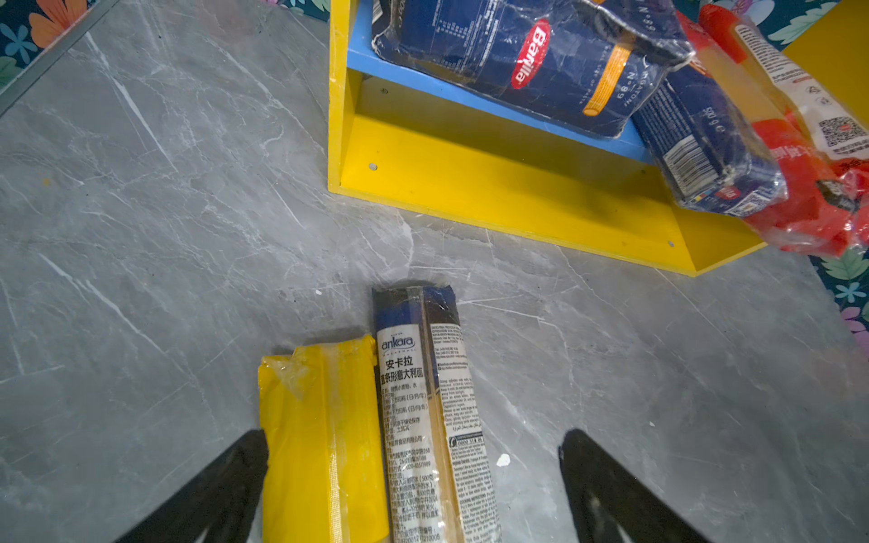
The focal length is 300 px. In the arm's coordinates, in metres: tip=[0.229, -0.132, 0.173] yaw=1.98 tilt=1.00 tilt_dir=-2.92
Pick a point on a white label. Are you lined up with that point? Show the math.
White label: at (423, 399)
Spot straight below the gripper: (360, 454)
Error right in the image ≈ 0.045 m
Error up in the image ≈ 0.033 m
Image right, in the arm's axes = (cos(yaw), sin(yaw)) = (cos(1.98), sin(1.98)) = (-0.398, 0.917)
Image up, in the arm's axes = (-sin(yaw), cos(yaw)) = (-0.917, -0.398)
Move = error right × image right + error up × image up = 0.045 × (-0.398, 0.917) + 0.033 × (-0.917, -0.398) = (-0.048, 0.028) m
New position = tip + move = (0.229, -0.132) + (-0.048, 0.028) = (0.181, -0.104) m
Distance to move = √((-0.048)² + 0.028²) = 0.056 m
Lined up (within 0.02 m)? 0.056 ≥ 0.02, so no
